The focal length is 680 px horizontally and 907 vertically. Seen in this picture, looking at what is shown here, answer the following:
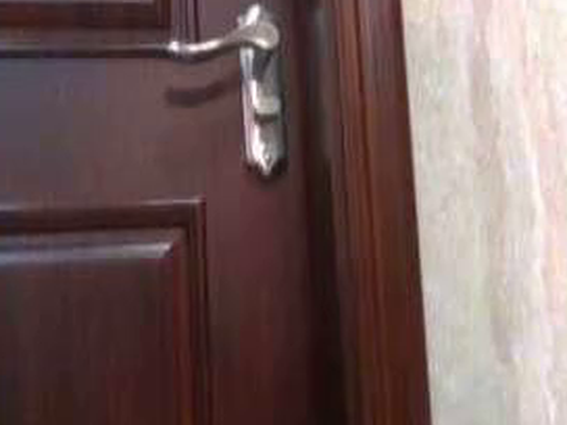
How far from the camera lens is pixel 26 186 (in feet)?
2.28

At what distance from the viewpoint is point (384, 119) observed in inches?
25.96

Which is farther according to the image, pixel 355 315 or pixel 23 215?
pixel 23 215

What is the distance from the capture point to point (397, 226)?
0.64 meters

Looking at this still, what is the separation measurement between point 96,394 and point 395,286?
30.8cm

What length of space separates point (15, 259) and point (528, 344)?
0.51 meters

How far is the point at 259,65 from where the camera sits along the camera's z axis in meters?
0.76

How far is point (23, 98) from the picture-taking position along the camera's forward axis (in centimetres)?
71.2

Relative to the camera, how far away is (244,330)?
71.0 centimetres

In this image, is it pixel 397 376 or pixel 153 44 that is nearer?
pixel 397 376

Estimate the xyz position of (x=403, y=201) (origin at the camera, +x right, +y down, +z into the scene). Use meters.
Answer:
(0.113, -0.007, 0.646)

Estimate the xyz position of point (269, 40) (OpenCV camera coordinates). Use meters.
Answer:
(-0.015, -0.141, 0.767)

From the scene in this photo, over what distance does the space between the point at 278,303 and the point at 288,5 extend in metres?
0.25

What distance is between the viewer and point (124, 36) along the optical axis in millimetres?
746

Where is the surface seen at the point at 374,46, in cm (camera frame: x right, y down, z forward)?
(8.7, -11.9, 67.3)

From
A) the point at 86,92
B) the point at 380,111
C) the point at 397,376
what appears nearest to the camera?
the point at 397,376

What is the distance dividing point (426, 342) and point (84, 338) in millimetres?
339

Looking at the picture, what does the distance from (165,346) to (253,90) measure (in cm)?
23.0

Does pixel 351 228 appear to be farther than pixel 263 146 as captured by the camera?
No

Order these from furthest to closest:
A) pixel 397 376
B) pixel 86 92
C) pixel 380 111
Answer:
1. pixel 86 92
2. pixel 380 111
3. pixel 397 376

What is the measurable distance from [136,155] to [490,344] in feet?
1.27

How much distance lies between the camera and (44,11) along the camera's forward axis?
735mm

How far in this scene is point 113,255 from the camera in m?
0.70
